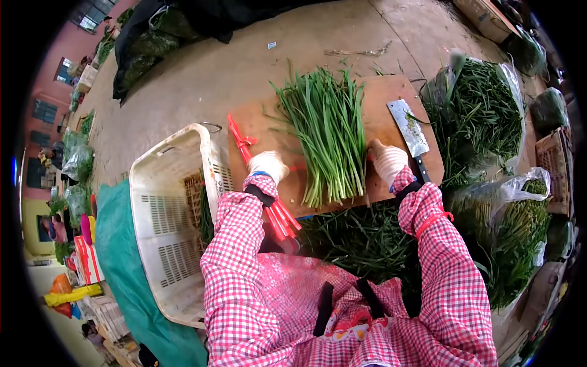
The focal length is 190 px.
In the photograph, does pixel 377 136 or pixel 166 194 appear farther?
pixel 166 194

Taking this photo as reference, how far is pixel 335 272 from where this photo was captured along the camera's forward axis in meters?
0.60

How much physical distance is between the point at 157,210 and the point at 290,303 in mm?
691

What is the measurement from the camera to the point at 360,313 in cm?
34.6

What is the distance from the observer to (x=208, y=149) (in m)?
0.48

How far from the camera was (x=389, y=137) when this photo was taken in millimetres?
470

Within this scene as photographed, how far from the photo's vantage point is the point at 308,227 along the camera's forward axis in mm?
740

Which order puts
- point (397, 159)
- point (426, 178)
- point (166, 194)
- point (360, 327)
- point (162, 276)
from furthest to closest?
point (166, 194)
point (162, 276)
point (426, 178)
point (397, 159)
point (360, 327)

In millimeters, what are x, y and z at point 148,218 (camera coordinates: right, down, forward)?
(-640, 138, 583)

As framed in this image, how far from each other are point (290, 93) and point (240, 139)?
20.1cm

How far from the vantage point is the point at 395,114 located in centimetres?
46.3

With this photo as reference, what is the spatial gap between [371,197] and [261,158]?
0.30 m

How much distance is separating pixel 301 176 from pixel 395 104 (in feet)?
1.15

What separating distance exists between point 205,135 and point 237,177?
6.32 inches

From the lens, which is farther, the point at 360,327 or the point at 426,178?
the point at 426,178

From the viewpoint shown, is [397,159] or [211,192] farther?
[211,192]

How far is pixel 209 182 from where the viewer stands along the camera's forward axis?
0.46 meters

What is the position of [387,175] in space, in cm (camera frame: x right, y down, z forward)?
(18.8, -2.2, 38.7)

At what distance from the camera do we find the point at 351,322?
344 mm

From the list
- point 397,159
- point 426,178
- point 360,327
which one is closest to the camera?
point 360,327

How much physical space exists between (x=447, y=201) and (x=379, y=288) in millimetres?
396

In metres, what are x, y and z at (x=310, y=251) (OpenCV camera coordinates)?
(0.033, 0.265, 0.721)

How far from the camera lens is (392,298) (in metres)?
0.42
